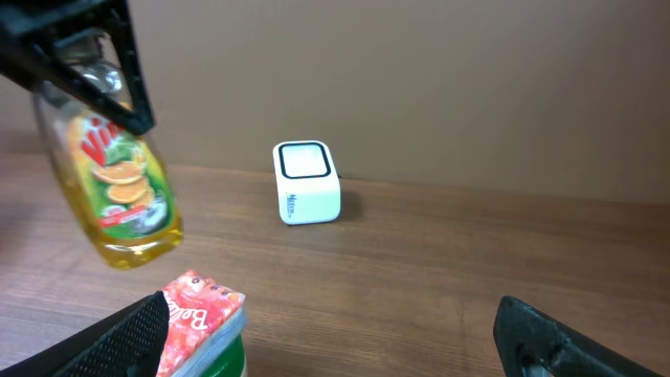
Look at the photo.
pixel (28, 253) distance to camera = 41.8 cm
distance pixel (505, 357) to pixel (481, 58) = 51.9 cm
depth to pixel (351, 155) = 61.9 cm
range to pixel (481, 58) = 51.2 cm
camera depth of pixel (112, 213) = 20.9 cm
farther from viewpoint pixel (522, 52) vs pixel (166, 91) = pixel (166, 91)
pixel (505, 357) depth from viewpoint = 8.9 cm
